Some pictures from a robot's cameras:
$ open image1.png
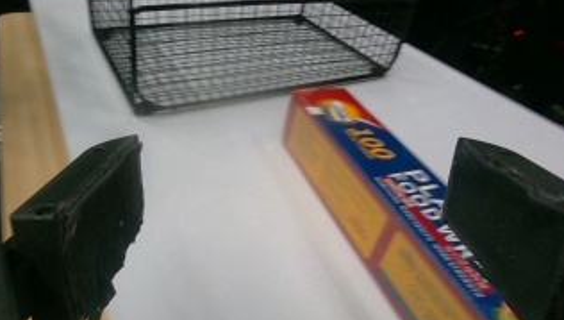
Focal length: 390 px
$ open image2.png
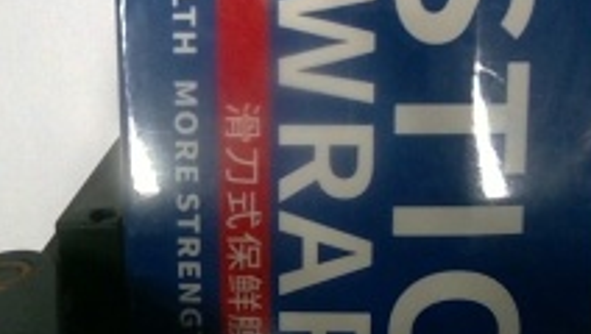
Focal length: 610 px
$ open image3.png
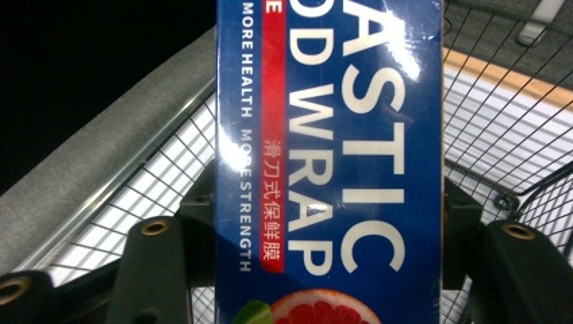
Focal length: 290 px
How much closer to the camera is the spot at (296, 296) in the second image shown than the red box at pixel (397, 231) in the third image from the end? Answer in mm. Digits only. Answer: 161
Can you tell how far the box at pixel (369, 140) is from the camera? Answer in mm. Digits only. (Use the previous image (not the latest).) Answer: 59
